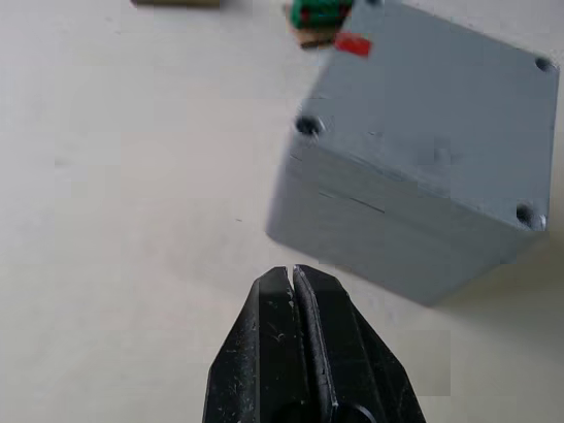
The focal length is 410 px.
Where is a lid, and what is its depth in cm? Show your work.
Pixel: (438, 115)
Edges: (329, 62), (552, 151)
Size in the image = √((552 − 329)² + (151 − 62)²) = 240 px
Real size ≈ 7.1 cm
Distance = focal length × real size ÷ size in the image = 410 × 7.1 ÷ 240 = 12.1 cm
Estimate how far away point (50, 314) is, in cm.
13.3
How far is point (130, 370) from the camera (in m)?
0.128
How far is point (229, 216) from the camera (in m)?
0.158
